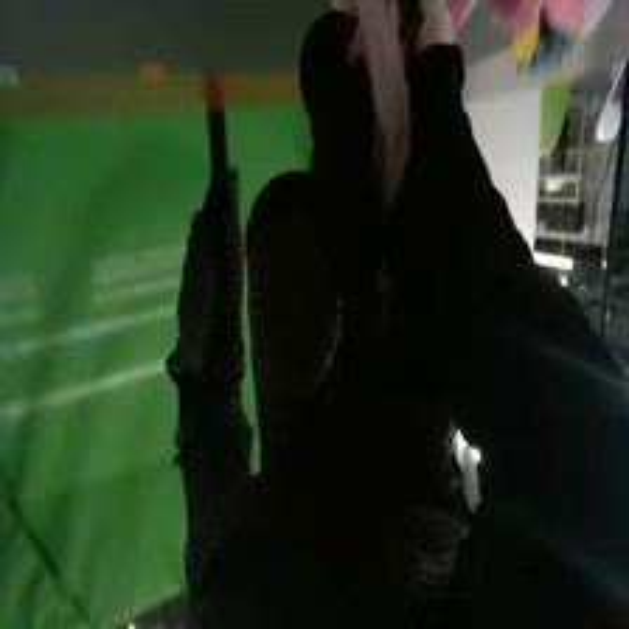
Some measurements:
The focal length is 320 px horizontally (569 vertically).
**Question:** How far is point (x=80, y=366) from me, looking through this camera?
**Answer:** 105.9 cm

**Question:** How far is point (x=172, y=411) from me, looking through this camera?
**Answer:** 122.8 cm

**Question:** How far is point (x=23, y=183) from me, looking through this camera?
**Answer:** 94.1 cm

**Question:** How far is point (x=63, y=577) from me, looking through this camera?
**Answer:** 114.4 cm

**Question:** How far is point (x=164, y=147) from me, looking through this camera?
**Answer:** 107.8 cm

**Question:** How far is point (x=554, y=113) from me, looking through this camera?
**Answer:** 185.9 cm

